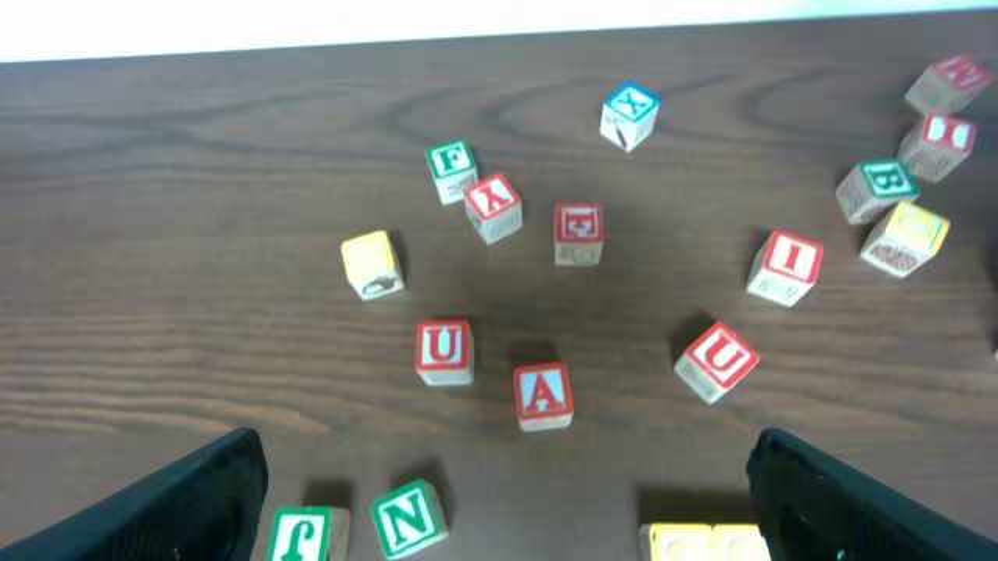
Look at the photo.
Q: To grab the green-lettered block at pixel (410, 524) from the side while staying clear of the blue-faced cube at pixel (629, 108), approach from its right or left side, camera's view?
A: Left.
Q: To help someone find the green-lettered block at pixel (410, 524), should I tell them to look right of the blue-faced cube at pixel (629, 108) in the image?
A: No.
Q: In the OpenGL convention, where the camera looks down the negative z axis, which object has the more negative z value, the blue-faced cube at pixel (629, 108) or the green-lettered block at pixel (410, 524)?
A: The blue-faced cube.
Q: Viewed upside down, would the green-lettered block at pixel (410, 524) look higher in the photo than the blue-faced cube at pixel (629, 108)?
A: Yes.
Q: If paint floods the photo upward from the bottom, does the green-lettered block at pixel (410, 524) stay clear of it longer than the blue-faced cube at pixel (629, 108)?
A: No.
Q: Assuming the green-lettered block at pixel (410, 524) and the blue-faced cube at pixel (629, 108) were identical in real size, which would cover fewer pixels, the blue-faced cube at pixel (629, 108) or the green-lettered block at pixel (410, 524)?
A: The blue-faced cube.
